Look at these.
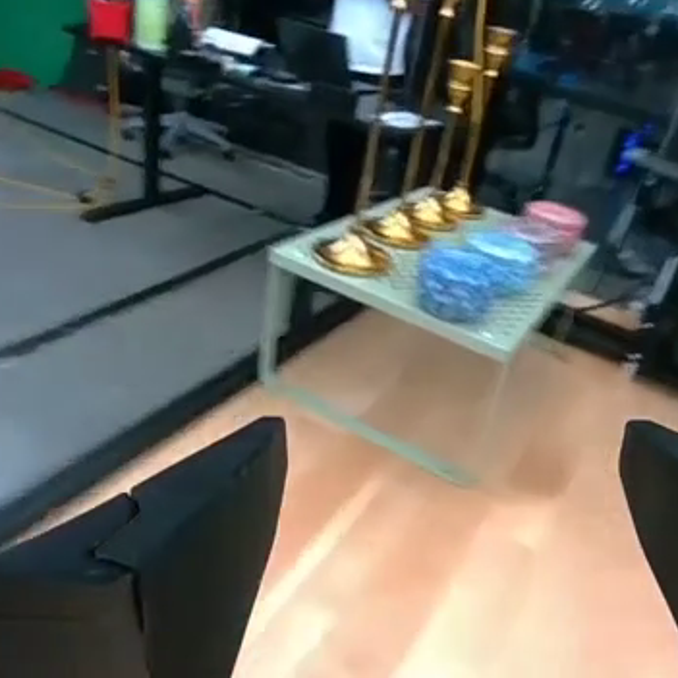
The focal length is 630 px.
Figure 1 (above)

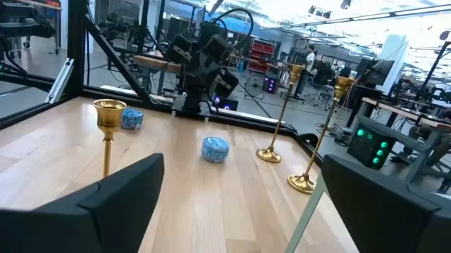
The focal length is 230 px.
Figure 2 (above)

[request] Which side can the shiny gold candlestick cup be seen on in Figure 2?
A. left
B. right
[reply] A
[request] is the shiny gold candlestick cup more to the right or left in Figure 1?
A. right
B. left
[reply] A
